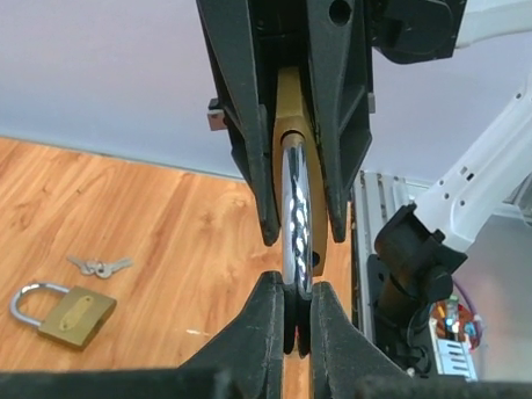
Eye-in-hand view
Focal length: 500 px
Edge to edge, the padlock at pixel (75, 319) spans 5.7 centimetres.
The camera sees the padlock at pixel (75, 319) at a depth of 51.2 centimetres.
